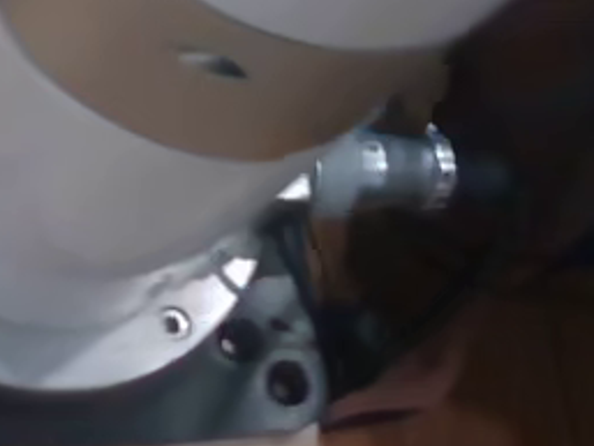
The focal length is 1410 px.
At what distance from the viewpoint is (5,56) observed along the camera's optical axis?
21.9 centimetres

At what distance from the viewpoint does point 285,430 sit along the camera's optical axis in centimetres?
36.6

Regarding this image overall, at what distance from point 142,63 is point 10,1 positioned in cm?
2.7

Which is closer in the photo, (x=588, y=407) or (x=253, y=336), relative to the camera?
(x=253, y=336)

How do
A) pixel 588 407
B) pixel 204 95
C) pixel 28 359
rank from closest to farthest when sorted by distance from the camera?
pixel 204 95
pixel 28 359
pixel 588 407

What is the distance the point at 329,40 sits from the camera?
0.611ft

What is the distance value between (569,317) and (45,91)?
1217 mm

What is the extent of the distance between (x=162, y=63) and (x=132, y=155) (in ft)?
0.079

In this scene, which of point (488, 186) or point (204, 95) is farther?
point (488, 186)

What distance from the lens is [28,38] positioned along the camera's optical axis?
212mm

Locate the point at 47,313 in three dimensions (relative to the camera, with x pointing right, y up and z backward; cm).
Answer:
(-4.9, -1.8, -27.2)

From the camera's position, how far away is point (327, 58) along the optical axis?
0.190 metres

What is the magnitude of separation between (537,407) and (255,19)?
1191 mm

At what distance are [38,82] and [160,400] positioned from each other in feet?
0.447

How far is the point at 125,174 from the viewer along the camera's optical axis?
22.2 centimetres

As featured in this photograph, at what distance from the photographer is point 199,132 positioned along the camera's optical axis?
0.684ft

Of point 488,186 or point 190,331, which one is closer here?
point 190,331

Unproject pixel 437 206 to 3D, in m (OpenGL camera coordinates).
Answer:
(0.037, 0.004, -0.378)

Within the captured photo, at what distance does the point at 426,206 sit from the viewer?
375 millimetres

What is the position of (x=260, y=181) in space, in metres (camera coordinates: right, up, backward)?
(-0.006, 0.007, -0.221)

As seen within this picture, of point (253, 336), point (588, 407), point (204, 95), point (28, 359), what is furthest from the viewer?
point (588, 407)

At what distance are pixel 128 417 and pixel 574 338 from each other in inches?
43.32

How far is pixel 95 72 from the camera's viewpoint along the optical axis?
0.206 m
